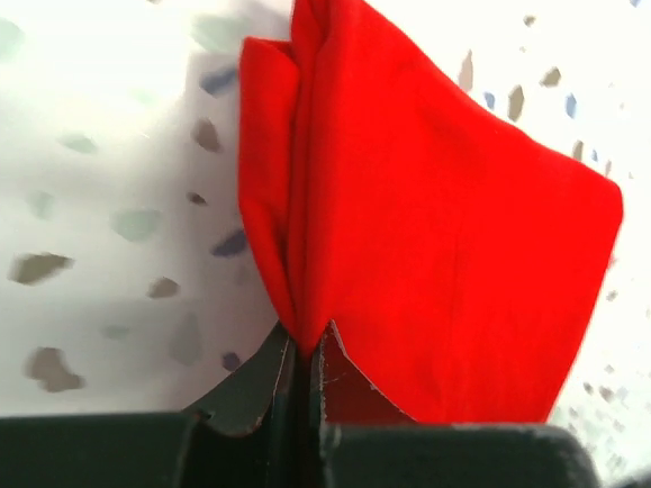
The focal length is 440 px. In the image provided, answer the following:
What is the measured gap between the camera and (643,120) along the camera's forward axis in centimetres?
29.7

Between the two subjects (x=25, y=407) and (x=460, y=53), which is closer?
(x=25, y=407)

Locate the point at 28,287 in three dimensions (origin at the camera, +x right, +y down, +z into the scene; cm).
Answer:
(-9.1, 1.3, 13.4)

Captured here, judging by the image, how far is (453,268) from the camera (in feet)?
0.708

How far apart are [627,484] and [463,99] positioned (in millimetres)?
506

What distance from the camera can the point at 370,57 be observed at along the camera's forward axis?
0.162 metres

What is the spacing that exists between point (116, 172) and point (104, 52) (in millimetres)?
35

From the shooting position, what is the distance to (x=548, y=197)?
236 millimetres

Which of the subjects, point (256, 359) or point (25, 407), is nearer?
point (256, 359)

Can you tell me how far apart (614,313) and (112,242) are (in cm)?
36.9

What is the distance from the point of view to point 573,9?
9.14 inches

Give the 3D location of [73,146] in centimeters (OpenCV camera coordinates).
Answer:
(-7.5, -2.9, 13.1)

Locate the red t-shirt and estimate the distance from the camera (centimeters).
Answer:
(415, 206), 19.5 centimeters

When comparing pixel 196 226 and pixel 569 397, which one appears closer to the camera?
pixel 196 226

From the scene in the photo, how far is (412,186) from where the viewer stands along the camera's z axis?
0.629ft

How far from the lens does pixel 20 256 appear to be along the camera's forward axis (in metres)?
0.131

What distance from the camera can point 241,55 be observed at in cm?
14.9

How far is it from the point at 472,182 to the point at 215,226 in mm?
123
